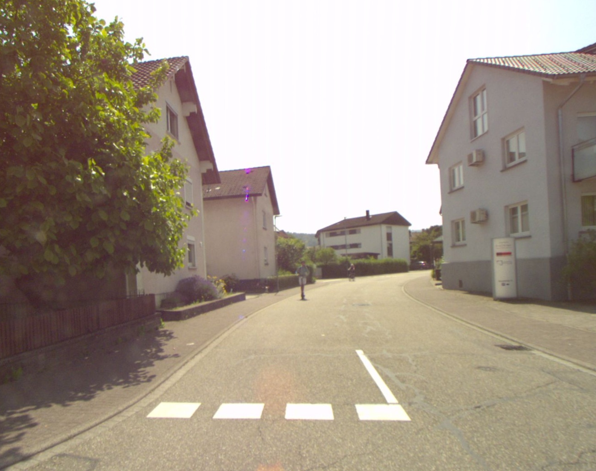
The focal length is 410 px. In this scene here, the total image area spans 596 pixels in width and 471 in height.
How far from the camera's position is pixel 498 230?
18.4 meters

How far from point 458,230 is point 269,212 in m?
16.4

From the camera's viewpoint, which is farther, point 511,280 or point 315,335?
point 511,280

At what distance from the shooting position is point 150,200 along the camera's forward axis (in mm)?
7539

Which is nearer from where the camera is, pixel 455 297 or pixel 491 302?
pixel 491 302

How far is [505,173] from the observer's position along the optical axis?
1791 centimetres

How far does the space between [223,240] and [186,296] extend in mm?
14311

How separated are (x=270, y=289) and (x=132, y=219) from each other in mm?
18720

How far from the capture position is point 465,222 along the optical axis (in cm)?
2172

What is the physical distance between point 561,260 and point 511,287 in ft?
5.73

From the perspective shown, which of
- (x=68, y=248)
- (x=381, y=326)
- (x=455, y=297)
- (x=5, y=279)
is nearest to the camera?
(x=5, y=279)

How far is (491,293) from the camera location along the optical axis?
1880 centimetres

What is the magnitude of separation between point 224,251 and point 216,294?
13.4m

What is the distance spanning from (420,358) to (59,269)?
654 cm

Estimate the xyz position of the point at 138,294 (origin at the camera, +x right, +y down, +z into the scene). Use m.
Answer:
(-4.86, 1.76, 11.83)

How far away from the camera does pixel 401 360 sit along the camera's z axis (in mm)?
7639

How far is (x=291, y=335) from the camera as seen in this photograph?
10.5 m

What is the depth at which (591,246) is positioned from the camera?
14.8 meters

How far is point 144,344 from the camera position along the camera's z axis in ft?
28.7

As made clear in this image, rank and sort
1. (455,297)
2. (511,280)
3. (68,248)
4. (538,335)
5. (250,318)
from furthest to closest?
(455,297), (511,280), (250,318), (538,335), (68,248)

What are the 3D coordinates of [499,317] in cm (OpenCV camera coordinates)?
(570, 244, 1278)

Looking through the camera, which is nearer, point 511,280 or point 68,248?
point 68,248

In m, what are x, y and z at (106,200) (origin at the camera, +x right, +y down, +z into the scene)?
(-3.38, -0.62, 6.93)
